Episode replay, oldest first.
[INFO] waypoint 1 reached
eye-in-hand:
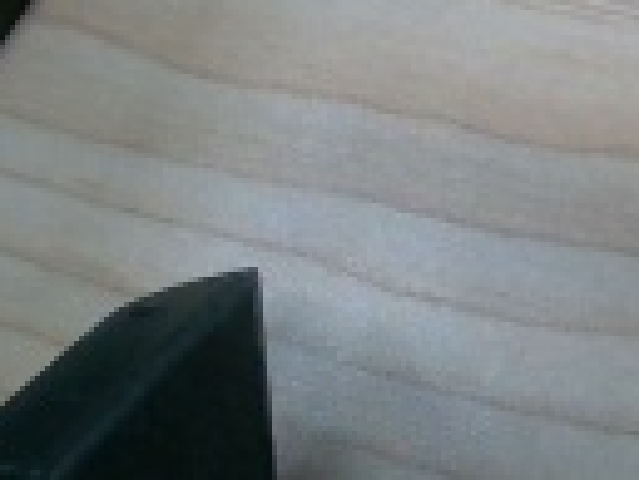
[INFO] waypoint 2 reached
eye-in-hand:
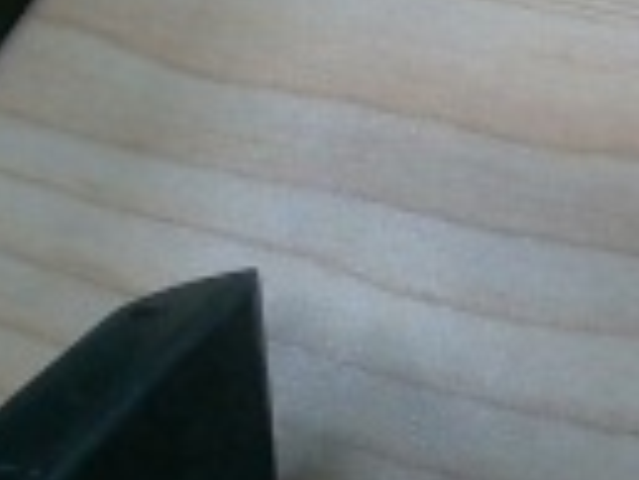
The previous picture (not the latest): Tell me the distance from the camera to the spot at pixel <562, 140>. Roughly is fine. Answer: The camera is separated from the spot at pixel <562, 140> by 117 mm.
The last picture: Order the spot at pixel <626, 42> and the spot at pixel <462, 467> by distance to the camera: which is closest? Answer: Between the spot at pixel <462, 467> and the spot at pixel <626, 42>, the nearer to the camera turns out to be the spot at pixel <462, 467>.
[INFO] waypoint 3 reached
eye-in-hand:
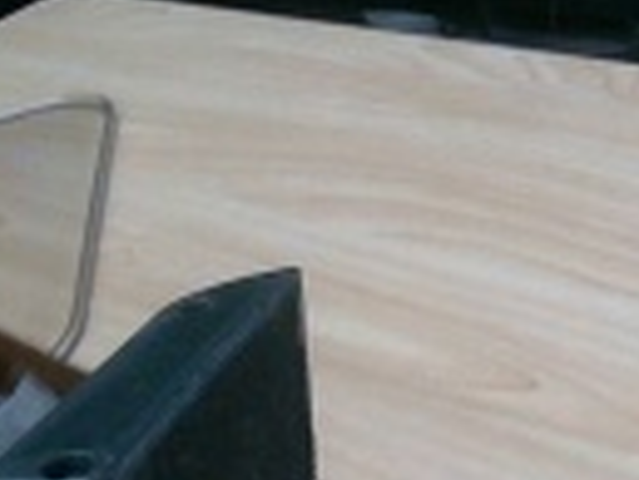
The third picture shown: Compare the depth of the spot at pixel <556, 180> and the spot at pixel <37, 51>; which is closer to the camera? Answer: Of the spot at pixel <556, 180> and the spot at pixel <37, 51>, the lower depth value goes to the spot at pixel <556, 180>.
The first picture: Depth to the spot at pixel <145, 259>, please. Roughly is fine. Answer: The z-distance from the camera to the spot at pixel <145, 259> is 121 mm.
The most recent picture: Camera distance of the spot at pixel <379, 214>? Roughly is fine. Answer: The spot at pixel <379, 214> sits 422 mm from the camera.
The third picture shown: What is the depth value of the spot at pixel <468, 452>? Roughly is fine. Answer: Seen from the camera, the spot at pixel <468, 452> lies at a depth of 302 mm.
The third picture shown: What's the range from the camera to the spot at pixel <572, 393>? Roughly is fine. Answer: The spot at pixel <572, 393> is at a depth of 306 mm.
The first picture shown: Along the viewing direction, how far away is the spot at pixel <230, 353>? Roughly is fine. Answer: From the look of it, the spot at pixel <230, 353> is 86 mm from the camera.
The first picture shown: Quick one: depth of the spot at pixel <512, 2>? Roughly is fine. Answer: The distance from the camera to the spot at pixel <512, 2> is 129 mm.
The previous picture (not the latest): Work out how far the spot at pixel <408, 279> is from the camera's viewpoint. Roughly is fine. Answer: In camera coordinates, the spot at pixel <408, 279> has a depth of 112 mm.
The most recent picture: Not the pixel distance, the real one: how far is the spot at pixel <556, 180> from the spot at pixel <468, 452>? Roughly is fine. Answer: The actual distance between the spot at pixel <556, 180> and the spot at pixel <468, 452> is close to 140 mm.
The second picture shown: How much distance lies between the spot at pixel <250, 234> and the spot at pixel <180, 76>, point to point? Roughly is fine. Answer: The segment joining the spot at pixel <250, 234> and the spot at pixel <180, 76> has a length of 24 mm.
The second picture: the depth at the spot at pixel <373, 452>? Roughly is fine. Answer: The distance between the lens and the spot at pixel <373, 452> is 104 mm.
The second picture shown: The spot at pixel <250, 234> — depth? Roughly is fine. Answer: The distance from the camera to the spot at pixel <250, 234> comes out to 119 mm.
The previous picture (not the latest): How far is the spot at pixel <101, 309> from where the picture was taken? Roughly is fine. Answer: The spot at pixel <101, 309> sits 119 mm from the camera.
